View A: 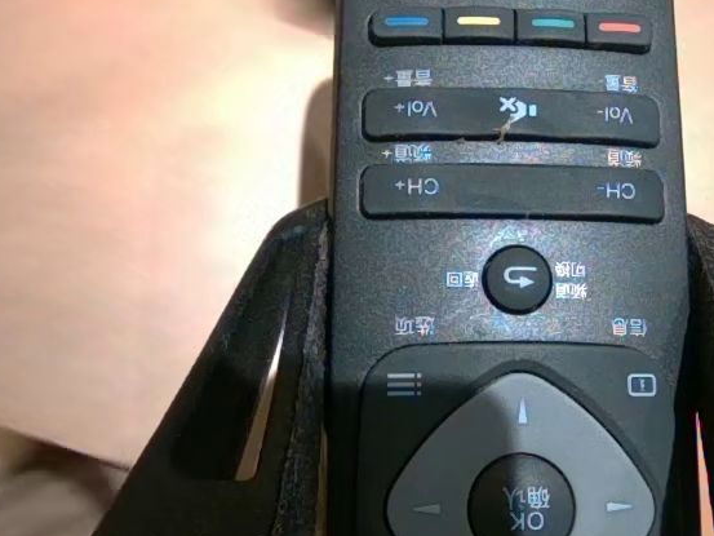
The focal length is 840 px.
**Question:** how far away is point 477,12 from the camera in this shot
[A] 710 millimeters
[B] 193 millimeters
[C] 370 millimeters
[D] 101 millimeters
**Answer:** [D] 101 millimeters

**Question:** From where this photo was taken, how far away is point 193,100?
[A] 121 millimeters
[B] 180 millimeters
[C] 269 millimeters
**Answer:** [C] 269 millimeters

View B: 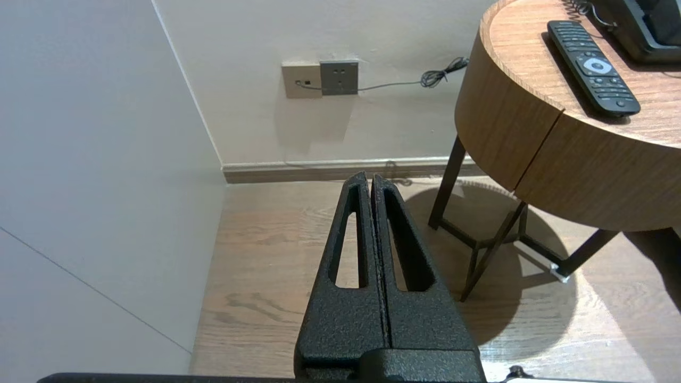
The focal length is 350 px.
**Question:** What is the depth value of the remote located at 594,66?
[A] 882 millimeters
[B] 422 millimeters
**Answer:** [B] 422 millimeters

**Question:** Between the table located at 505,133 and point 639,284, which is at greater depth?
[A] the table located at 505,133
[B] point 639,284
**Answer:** [B] point 639,284

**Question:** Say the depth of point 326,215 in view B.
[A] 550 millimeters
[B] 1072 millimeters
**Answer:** [B] 1072 millimeters

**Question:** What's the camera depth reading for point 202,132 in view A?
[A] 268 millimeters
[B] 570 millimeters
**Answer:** [A] 268 millimeters

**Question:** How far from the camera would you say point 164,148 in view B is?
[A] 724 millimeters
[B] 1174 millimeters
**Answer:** [A] 724 millimeters

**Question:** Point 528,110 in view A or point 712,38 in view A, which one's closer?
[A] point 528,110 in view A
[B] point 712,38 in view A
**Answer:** [A] point 528,110 in view A

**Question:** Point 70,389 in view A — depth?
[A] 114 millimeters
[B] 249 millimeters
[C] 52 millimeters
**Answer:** [B] 249 millimeters

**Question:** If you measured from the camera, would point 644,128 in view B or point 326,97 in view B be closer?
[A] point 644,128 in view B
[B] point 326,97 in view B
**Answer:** [A] point 644,128 in view B

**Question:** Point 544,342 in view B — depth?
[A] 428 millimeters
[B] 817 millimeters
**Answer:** [B] 817 millimeters

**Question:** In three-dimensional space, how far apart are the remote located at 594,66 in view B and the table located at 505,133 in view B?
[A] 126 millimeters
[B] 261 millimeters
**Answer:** [A] 126 millimeters

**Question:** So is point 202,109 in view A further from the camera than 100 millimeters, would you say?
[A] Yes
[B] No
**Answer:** [A] Yes

